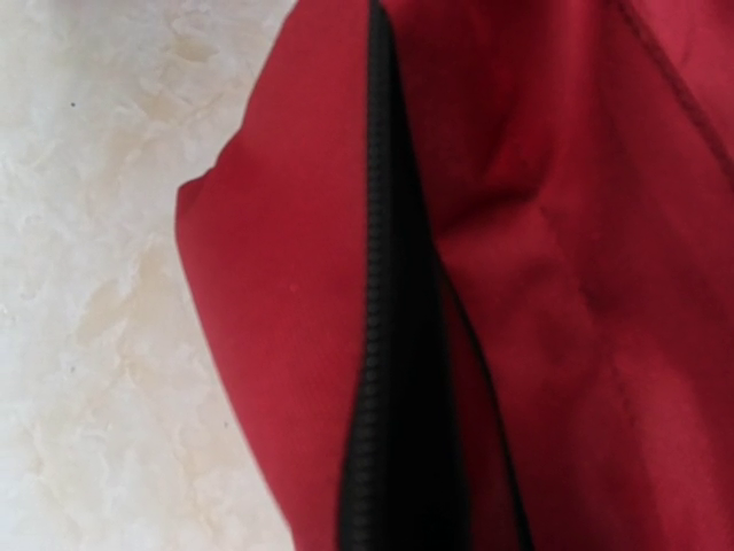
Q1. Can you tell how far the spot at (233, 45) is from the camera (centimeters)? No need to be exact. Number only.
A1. 28

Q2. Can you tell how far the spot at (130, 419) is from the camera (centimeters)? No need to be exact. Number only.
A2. 22

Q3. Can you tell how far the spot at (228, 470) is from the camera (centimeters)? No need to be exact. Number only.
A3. 22

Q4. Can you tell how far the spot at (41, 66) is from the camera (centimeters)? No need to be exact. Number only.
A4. 24

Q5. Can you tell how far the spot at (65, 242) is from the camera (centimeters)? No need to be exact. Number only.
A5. 23

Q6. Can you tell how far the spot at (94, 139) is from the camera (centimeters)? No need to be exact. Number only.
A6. 24

